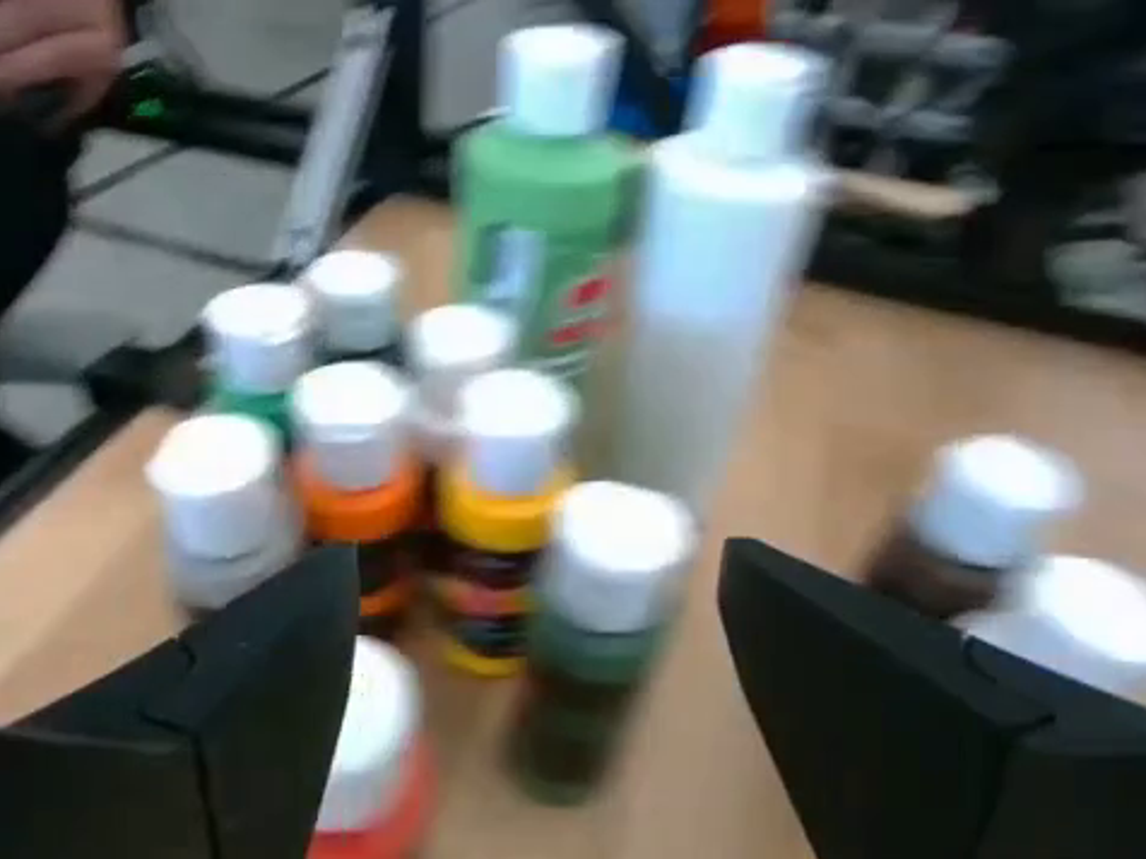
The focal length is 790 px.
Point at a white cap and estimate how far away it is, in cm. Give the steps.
Location: (562, 58)
Endpoints: (499, 80), (615, 80)
Apparent span = 615 − 499 = 116 px
Actual span ≈ 3.2 cm
Depth = focal length × actual span ÷ apparent span = 790 × 3.2 ÷ 116 = 21.8 cm
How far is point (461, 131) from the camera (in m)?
0.523
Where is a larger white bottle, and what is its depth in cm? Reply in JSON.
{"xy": [737, 181], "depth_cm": 21.1}
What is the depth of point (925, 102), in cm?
170.2
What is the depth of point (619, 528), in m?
0.165
